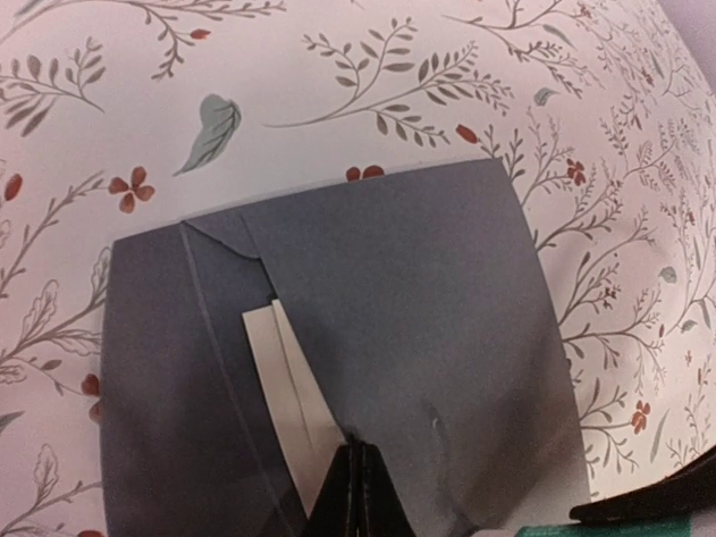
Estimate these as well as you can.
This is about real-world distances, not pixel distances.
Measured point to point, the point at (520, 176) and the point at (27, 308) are 6.6 in apart.
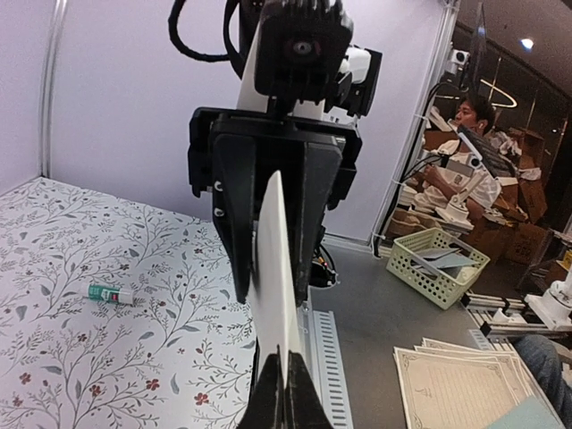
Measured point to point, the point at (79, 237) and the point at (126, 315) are 9.6 in apart.
